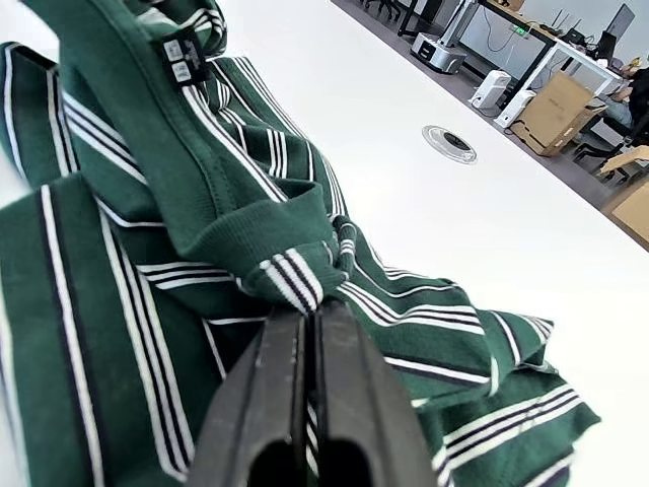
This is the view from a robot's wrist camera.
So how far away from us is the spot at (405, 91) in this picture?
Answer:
About 417 millimetres
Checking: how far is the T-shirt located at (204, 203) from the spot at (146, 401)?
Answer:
About 70 millimetres
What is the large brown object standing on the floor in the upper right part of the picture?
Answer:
A cardboard box
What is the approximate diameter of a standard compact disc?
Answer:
A standard compact disc is approximately 12 centimetres in diameter.
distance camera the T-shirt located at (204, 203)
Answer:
About 117 millimetres
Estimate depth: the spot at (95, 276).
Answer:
About 99 millimetres
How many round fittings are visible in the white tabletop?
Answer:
One
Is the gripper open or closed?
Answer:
Closed, pinching the fabric
